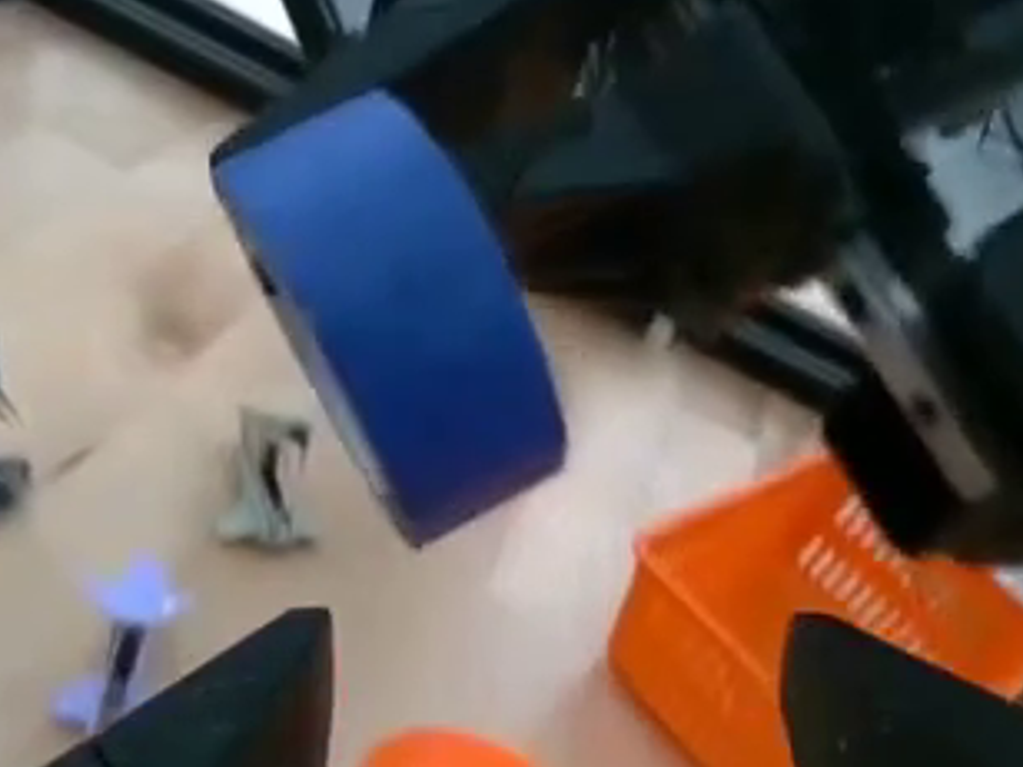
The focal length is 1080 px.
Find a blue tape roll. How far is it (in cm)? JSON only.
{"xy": [353, 210], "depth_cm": 12.7}
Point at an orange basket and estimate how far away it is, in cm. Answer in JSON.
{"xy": [775, 552], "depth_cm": 45.0}
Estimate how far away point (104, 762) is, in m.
0.073
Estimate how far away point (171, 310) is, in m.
0.444
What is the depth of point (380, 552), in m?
0.387
